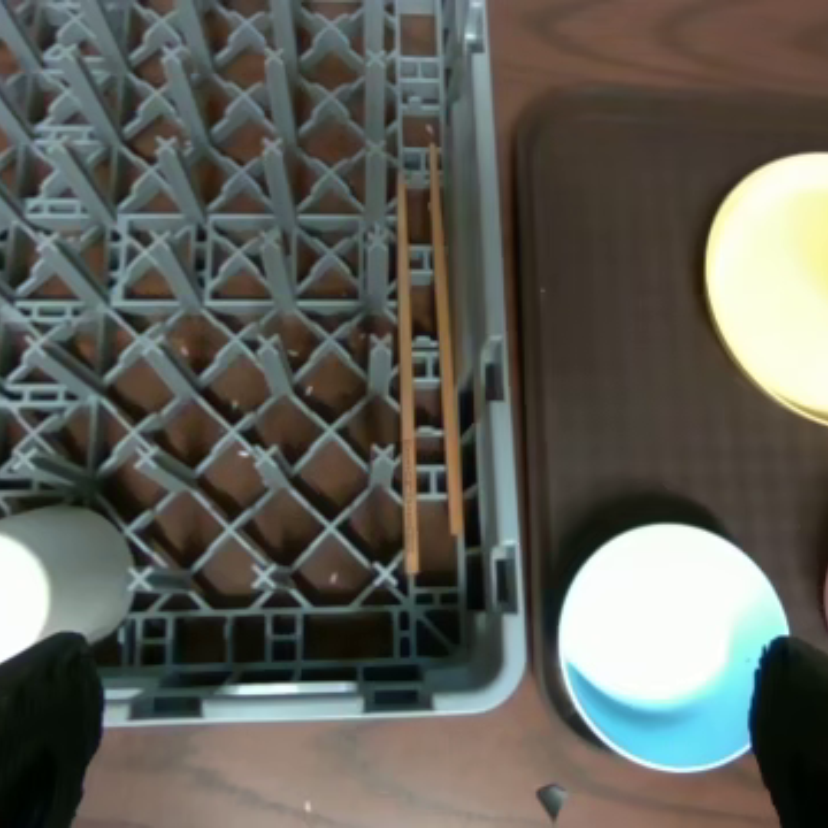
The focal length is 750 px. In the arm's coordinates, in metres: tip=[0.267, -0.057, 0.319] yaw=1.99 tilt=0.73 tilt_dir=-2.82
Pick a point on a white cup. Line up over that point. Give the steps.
White cup: pixel (21, 592)
Where the gripper would land: (360, 631)
Error right in the image: about -0.141 m
Error up in the image: about 0.015 m
Image right, in the arm's axes = (cos(yaw), sin(yaw)) = (cos(1.99), sin(1.99)) = (-0.407, 0.913)
Image up, in the arm's axes = (-sin(yaw), cos(yaw)) = (-0.913, -0.407)
Move = error right * image right + error up * image up = -0.141 * (-0.407, 0.913) + 0.015 * (-0.913, -0.407) = (0.044, -0.135) m
Goal = tip + move = (0.267, -0.057) + (0.044, -0.135) = (0.311, -0.192) m
Length of the move = sqrt(0.044^2 + (-0.135)^2) = 0.142 m
Lined up to begin with (within 0.02 m)? 0.142 >= 0.02, so no
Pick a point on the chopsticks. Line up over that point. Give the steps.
Chopsticks: pixel (408, 369)
Where the gripper would land: (360, 631)
Error right in the image: about 0.022 m
Error up in the image: about 0.145 m
Image right, in the arm's axes = (cos(yaw), sin(yaw)) = (cos(1.99), sin(1.99)) = (-0.407, 0.913)
Image up, in the arm's axes = (-sin(yaw), cos(yaw)) = (-0.913, -0.407)
Move = error right * image right + error up * image up = 0.022 * (-0.407, 0.913) + 0.145 * (-0.913, -0.407) = (-0.141, -0.039) m
Goal = tip + move = (0.267, -0.057) + (-0.141, -0.039) = (0.126, -0.096) m
Length of the move = sqrt((-0.141)^2 + (-0.039)^2) = 0.146 m
Lined up to begin with (within 0.02 m)? 0.146 >= 0.02, so no
